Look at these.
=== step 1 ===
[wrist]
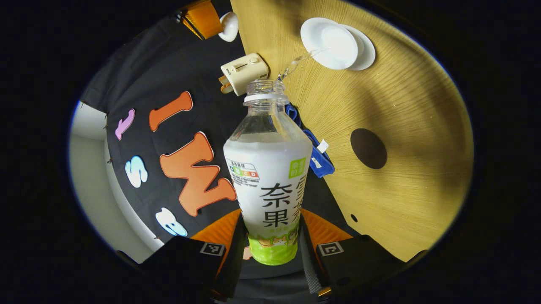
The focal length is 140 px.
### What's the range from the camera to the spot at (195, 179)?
about 54.7 cm

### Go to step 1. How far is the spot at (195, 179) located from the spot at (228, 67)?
about 54.6 cm

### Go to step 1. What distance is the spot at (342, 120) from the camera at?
about 24.8 cm

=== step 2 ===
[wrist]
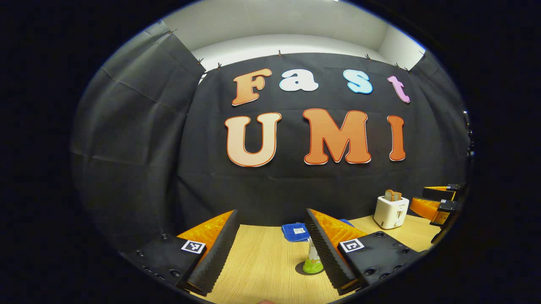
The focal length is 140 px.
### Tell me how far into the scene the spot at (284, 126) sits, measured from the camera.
about 63.2 cm

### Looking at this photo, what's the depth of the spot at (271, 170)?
about 61.4 cm

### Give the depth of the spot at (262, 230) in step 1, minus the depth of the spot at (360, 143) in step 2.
-45.3 cm

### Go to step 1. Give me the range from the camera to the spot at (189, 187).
about 54.4 cm

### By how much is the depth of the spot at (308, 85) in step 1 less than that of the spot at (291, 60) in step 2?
40.4 cm

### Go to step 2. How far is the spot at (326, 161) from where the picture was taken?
about 56.9 cm

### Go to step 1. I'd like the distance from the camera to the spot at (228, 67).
about 35.7 cm

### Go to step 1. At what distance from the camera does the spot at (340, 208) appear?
about 52.6 cm

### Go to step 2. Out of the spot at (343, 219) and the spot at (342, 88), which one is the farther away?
the spot at (342, 88)

